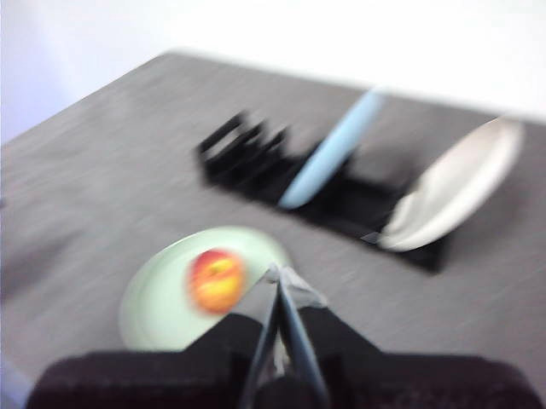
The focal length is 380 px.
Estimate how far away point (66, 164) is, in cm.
73.7
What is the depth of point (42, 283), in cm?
53.5
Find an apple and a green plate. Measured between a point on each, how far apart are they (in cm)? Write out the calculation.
Apple: pixel (217, 273), depth ~ 44.1 cm
Green plate: pixel (159, 319), depth ~ 48.2 cm
Offset across the image ~ 10.1 cm
Depth offset = 48.2 - 44.1 = 4.1 cm
Total distance = sqrt(offset across the image**2 + depth offset**2) = sqrt(10.1**2 + 4.1**2) = 10.9 cm
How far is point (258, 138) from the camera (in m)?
0.654
